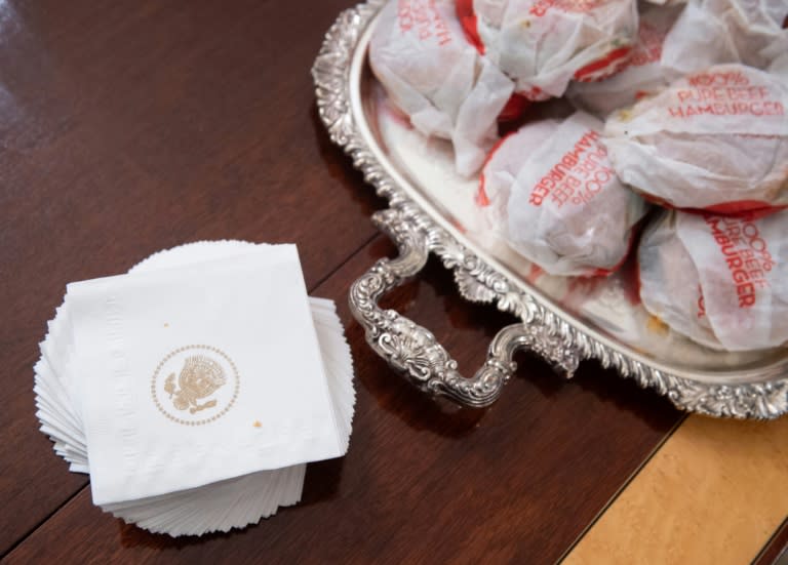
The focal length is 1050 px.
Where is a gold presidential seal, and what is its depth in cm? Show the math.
Location: (195, 385)
Endpoints: (153, 396), (237, 373)
Apparent size = √((237 - 153)² + (396 - 373)²) = 87 px
Actual size ≈ 4.5 cm
Distance = focal length · actual size / apparent size = 1050 · 4.5 / 87 = 54.3 cm
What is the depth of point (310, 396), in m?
0.552
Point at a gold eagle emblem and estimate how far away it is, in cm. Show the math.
Location: (195, 384)
Endpoints: (173, 405), (218, 363)
Apparent size = √((218 - 173)² + (405 - 363)²) = 62 px
Actual size ≈ 3.2 cm
Distance = focal length · actual size / apparent size = 1050 · 3.2 / 62 = 54.2 cm
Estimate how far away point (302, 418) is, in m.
0.546
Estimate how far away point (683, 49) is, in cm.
61.1
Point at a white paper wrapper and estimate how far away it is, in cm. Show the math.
Location: (572, 202)
Endpoints: (561, 124), (582, 274)
Apparent size = √((582 - 561)² + (274 - 124)²) = 151 px
Actual size ≈ 8.5 cm
Distance = focal length · actual size / apparent size = 1050 · 8.5 / 151 = 59.1 cm
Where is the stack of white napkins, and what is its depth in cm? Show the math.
Location: (195, 386)
Endpoints: (38, 416), (349, 355)
Apparent size = √((349 - 38)² + (416 - 355)²) = 317 px
Actual size ≈ 16.5 cm
Distance = focal length · actual size / apparent size = 1050 · 16.5 / 317 = 54.7 cm
